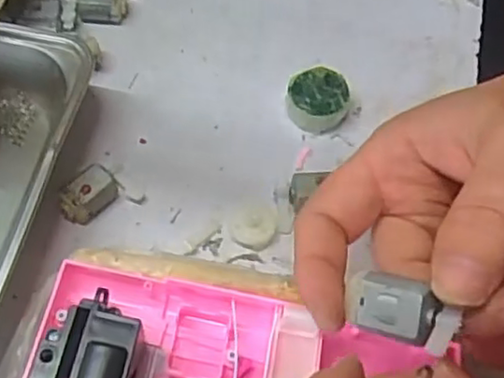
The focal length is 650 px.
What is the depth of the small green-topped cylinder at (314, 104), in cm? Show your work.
Endpoints: (318, 65), (318, 134)
Actual size ~ 3.8 cm
Size in pixels = 134 - 65 = 69 px
Depth = focal length * actual size / size in pixels = 650 * 3.8 / 69 = 35.8 cm
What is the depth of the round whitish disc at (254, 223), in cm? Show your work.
Endpoints: (226, 225), (277, 225)
Actual size ~ 2.6 cm
Size in pixels = 277 - 226 = 51 px
Depth = focal length * actual size / size in pixels = 650 * 2.6 / 51 = 33.1 cm
